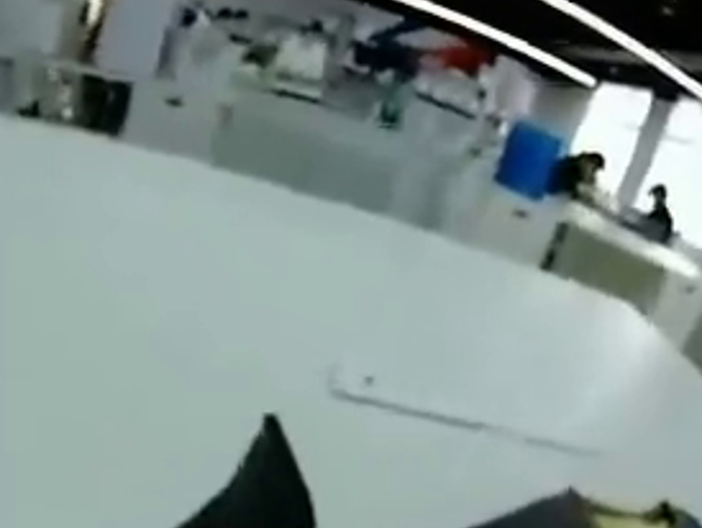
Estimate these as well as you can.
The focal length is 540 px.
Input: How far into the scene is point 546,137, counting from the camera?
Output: Around 9 ft
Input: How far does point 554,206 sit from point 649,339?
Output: Around 6 ft
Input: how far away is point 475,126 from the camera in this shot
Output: Around 8 ft
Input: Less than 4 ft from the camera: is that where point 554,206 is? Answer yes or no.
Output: No
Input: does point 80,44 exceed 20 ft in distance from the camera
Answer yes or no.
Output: No
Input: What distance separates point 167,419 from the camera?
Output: Around 1 ft
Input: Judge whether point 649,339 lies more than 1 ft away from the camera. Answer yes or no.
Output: Yes
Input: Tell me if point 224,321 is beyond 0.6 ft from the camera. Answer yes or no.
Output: Yes
